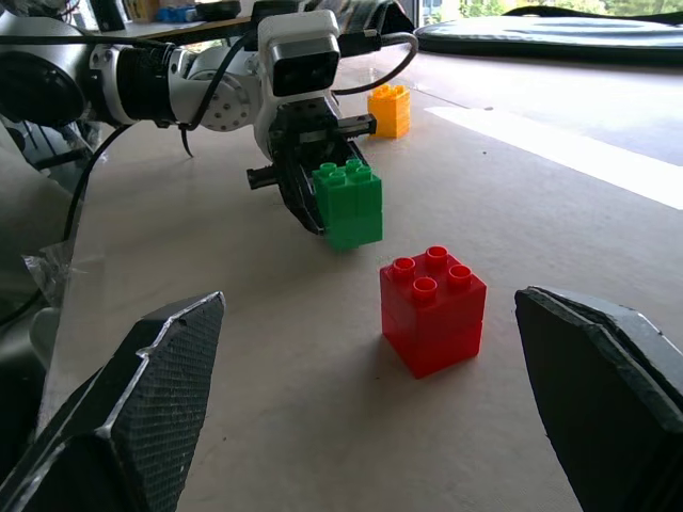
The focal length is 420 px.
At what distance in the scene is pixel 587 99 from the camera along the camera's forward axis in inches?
17.16

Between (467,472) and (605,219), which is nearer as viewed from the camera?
(467,472)

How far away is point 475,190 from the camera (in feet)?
0.969

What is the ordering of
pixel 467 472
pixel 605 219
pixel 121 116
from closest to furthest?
pixel 467 472 < pixel 605 219 < pixel 121 116

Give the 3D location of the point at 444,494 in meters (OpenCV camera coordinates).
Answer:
(0.034, 0.075, 0.131)

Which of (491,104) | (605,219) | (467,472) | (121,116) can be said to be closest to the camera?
(467,472)

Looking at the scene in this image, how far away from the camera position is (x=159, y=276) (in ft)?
0.823

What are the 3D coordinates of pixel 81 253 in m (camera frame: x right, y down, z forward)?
(-0.173, -0.002, 0.285)

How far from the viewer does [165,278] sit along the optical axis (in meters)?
0.248

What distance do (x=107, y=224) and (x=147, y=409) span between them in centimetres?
29.3

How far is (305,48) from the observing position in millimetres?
247

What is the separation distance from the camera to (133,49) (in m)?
0.336

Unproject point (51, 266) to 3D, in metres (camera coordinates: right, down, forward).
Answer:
(-0.183, 0.007, 0.269)

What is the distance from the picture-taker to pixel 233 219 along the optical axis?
30.3 cm

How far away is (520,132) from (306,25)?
225 millimetres

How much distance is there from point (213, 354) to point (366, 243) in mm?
158

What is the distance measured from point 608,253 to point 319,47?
0.650 feet

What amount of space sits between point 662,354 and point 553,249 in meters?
0.180

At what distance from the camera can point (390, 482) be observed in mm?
136

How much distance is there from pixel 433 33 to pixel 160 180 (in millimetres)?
599

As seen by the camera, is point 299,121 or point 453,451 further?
point 299,121

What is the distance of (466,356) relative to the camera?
0.176 m
